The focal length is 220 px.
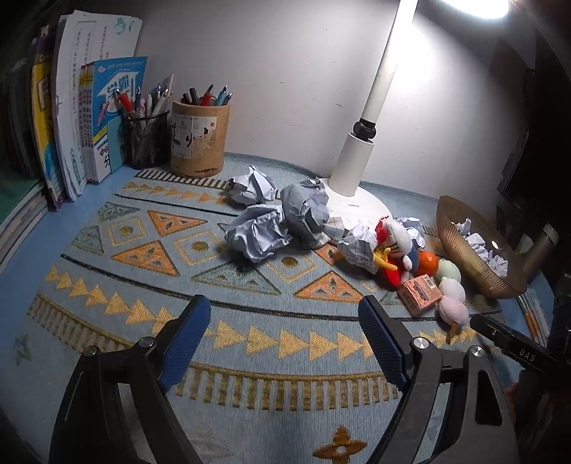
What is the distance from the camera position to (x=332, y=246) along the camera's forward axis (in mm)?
277

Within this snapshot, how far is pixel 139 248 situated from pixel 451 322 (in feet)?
1.230

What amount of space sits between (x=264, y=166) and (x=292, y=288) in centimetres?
26.1

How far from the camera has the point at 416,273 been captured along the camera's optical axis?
0.841ft

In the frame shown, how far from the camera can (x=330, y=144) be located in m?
0.378

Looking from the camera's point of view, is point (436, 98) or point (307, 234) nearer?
point (307, 234)

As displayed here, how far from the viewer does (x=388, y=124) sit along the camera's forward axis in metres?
0.341

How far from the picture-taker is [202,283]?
0.641 ft

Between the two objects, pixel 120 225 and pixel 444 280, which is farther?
pixel 444 280

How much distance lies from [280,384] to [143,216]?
24.6cm

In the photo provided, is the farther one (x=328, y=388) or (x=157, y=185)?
(x=157, y=185)

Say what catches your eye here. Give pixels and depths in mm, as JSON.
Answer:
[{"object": "mat", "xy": [106, 271], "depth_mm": 170}]

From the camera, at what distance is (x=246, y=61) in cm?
28.0

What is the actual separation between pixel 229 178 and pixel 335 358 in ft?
1.008

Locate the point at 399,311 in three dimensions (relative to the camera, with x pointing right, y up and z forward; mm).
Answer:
(135, -84, 217)

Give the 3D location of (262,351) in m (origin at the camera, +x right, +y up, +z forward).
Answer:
(-0.016, -0.091, 0.161)

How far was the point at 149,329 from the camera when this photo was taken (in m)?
0.147

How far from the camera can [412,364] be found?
60 millimetres
